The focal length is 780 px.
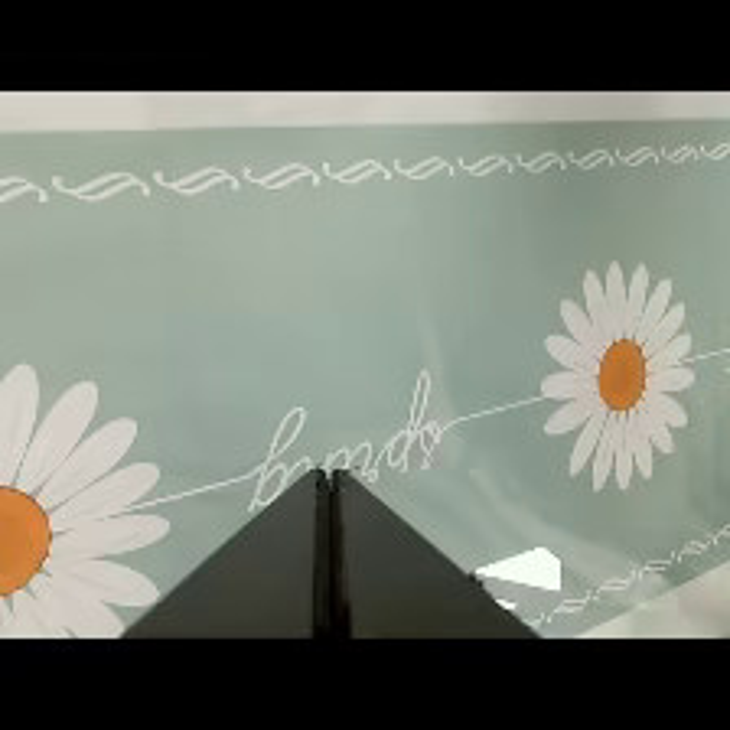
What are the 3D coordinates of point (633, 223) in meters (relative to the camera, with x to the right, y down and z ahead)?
(0.151, -0.080, 0.403)

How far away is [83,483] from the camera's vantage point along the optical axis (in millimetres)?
270

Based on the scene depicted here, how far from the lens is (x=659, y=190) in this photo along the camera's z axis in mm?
411

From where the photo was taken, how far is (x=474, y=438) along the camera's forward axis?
36.2cm

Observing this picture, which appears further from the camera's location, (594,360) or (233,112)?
(594,360)

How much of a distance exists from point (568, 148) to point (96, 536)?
0.902 feet

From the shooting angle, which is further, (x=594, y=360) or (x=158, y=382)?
(x=594, y=360)

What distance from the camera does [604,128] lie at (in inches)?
15.19

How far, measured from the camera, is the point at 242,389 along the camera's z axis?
299mm

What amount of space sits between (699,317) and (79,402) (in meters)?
0.339

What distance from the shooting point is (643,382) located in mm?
420

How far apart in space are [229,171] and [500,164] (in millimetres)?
133

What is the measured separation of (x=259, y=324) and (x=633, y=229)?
217mm

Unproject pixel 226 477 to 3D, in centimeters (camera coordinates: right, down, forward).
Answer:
(-4.3, 3.8, 29.9)

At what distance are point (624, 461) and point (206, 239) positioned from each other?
0.846ft

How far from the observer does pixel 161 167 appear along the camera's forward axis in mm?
275

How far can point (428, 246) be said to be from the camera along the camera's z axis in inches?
13.31

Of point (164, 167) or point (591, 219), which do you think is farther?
point (591, 219)

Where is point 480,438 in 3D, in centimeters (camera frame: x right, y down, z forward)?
(6.5, 2.8, 36.4)

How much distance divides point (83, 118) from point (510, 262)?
196 mm

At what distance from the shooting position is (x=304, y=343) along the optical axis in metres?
0.311
